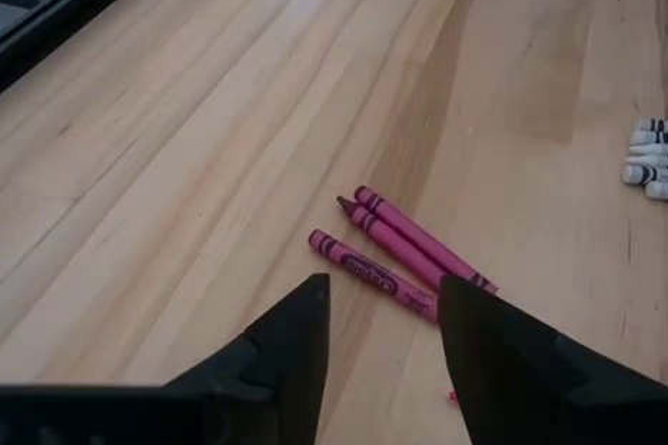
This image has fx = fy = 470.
What is the forward (approach-axis) distance from the jaw tips to the magenta crayon located at (x=408, y=294) (cm)? Digits only. Answer: 8
left or right of the jaws: the magenta crayon located at (x=408, y=294) Answer: right
